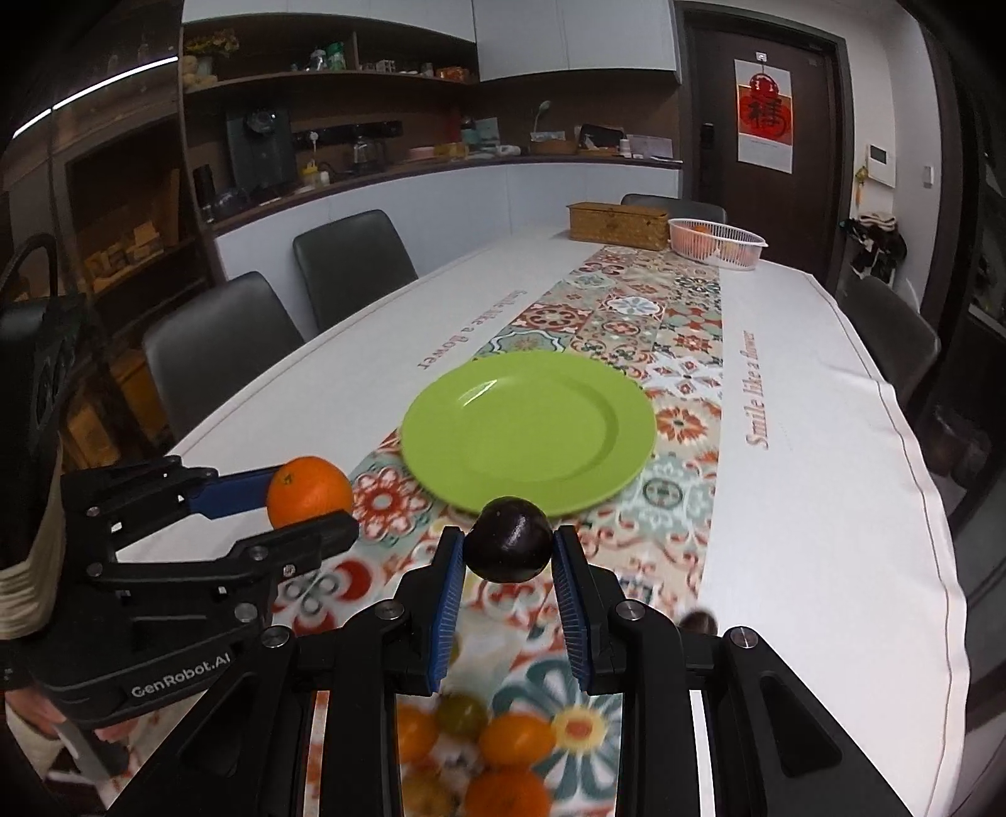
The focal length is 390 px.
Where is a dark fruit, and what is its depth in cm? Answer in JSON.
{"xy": [508, 545], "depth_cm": 11.5}
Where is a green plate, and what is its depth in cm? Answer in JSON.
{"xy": [553, 429], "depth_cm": 34.2}
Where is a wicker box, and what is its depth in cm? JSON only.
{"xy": [627, 225], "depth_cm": 85.2}
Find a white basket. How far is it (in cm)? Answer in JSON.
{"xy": [721, 245], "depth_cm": 72.9}
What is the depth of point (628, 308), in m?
0.558
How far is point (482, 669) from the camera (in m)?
0.193
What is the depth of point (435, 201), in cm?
136.6
